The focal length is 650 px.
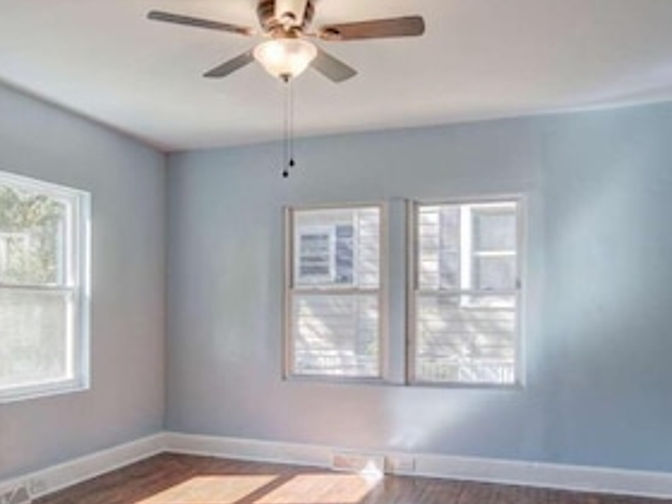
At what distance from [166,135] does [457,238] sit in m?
2.39

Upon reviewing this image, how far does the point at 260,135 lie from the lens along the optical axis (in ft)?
17.1

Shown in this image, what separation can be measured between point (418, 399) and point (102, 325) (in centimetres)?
246

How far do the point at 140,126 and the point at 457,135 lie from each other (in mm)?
2358

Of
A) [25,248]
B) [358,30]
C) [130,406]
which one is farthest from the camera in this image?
[130,406]

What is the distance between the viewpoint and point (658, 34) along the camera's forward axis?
3426mm

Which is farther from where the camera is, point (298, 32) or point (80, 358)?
point (80, 358)

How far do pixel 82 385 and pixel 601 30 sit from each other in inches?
153

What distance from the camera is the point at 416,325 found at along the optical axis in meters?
4.97

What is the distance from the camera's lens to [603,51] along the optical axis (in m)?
3.63

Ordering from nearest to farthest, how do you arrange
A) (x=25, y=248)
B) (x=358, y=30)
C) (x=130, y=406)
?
(x=358, y=30), (x=25, y=248), (x=130, y=406)

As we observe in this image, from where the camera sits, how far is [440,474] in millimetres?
4725

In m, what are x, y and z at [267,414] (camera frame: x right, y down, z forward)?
(-0.58, 1.35, 5.19)

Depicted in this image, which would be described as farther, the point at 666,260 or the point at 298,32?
the point at 666,260

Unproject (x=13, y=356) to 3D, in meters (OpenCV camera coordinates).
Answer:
(-2.11, 0.68, 4.00)

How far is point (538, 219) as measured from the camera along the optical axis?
4709mm

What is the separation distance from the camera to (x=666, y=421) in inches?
171

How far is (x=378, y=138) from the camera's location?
5.14m

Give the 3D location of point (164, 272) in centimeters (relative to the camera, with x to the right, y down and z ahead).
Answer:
(-152, 20, 556)

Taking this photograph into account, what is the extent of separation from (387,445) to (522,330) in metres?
1.32

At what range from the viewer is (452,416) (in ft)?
15.6

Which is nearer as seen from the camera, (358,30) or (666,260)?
(358,30)

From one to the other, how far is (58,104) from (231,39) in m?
1.64
